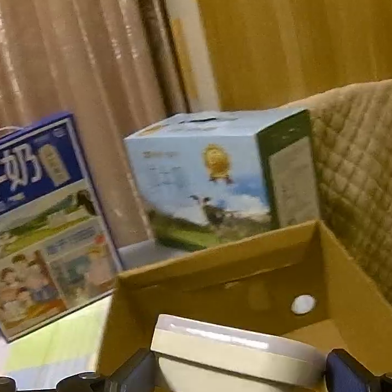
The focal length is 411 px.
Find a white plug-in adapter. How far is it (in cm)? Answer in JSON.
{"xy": [240, 364], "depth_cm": 12.1}
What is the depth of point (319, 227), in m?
0.397
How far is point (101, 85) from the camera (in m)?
1.313
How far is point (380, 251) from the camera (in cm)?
76.7
